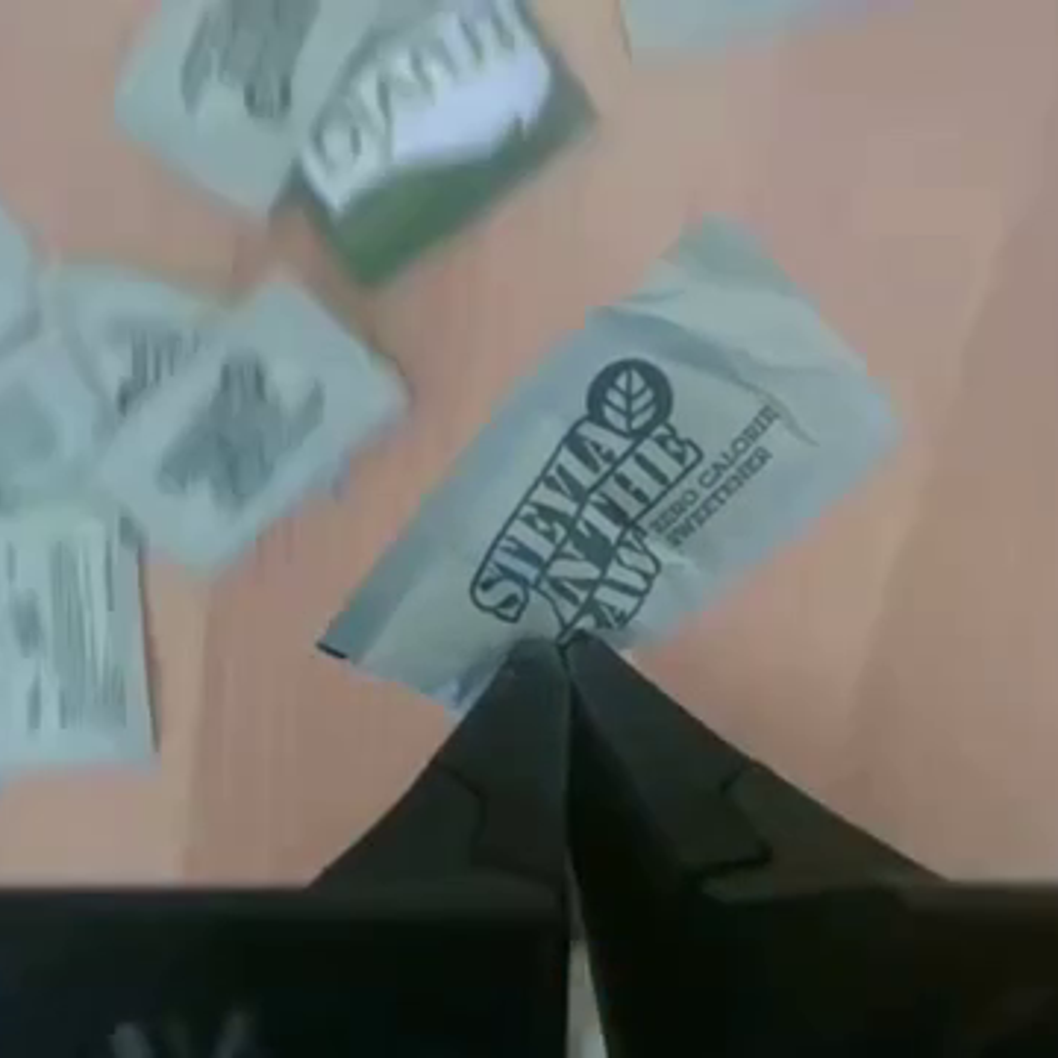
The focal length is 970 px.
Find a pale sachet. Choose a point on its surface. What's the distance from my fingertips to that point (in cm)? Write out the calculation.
Where the fingertips would meet: pixel (532, 694), depth: about 10.9 cm
Pale sachet: pixel (245, 436), depth: about 19.3 cm
Ahead = object depth - fingertip depth = 19.3 - 10.9 = 8.4 cm
Right of the fingertips: about -4.9 cm
Down from the fingertips: about -3.7 cm
Straight-line distance = sqrt(ahead^2 + right^2 + down^2) = sqrt(8.4^2 + (-4.9)^2 + (-3.7)^2) = 10.4 cm
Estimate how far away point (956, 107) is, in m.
0.169
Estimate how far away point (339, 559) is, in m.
0.201
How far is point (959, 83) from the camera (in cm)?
16.8
